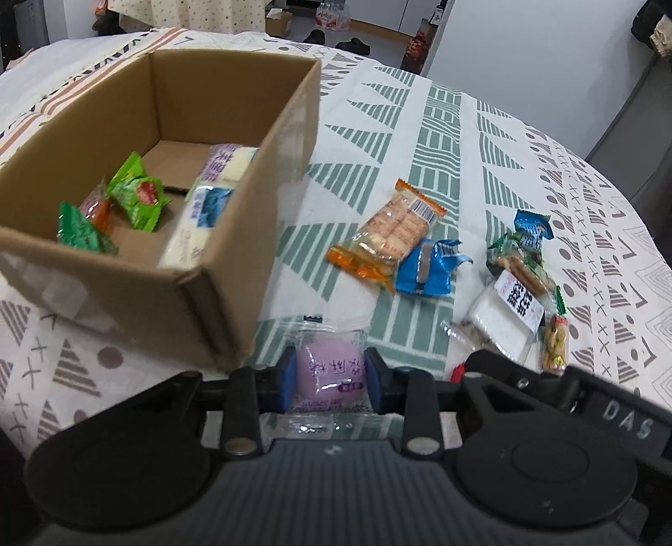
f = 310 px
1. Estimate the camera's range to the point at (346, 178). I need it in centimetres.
About 26.4 centimetres from the camera.
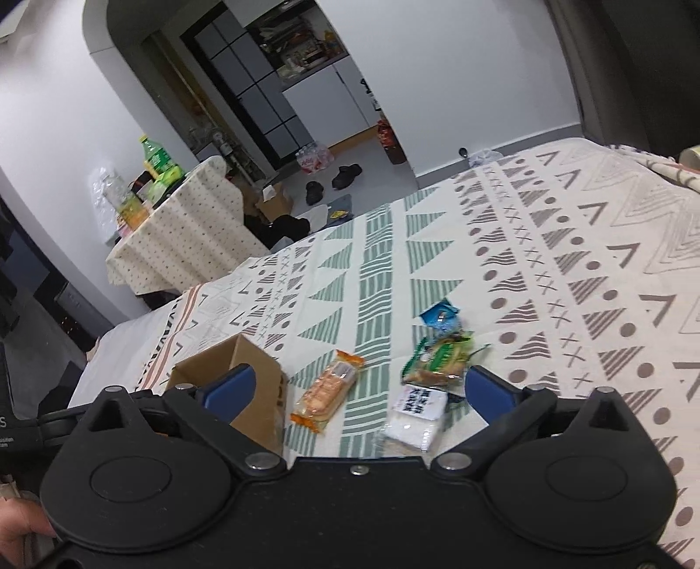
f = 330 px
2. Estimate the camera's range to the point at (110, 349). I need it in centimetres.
About 98.8 centimetres from the camera.
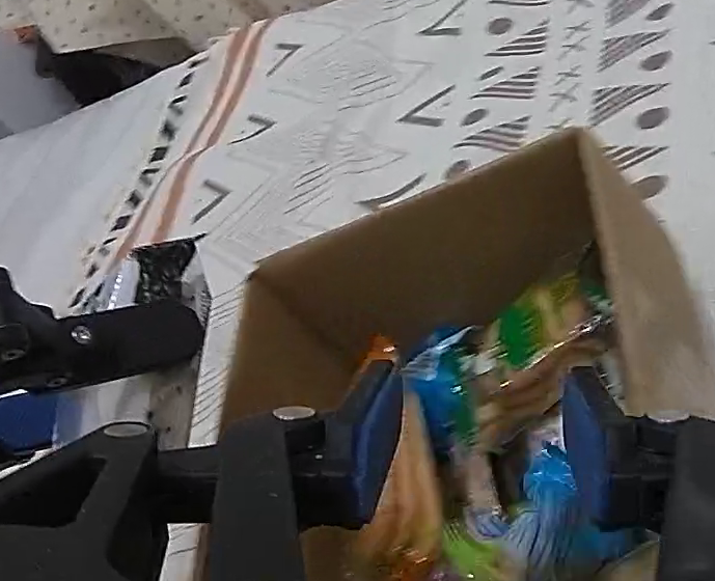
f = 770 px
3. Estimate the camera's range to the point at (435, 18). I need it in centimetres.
About 55.9 centimetres from the camera.
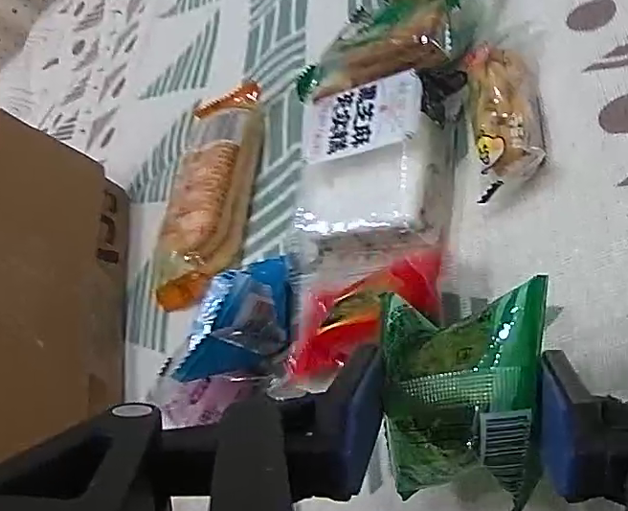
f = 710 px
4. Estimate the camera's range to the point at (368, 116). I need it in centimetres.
About 24.2 centimetres from the camera.
